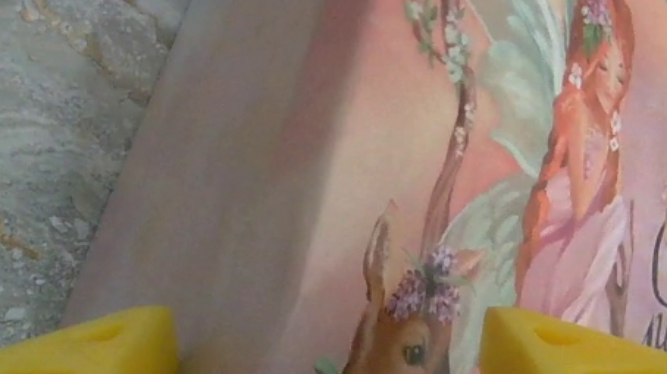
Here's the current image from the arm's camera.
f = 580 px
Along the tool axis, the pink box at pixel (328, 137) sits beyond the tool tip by 1.2cm.
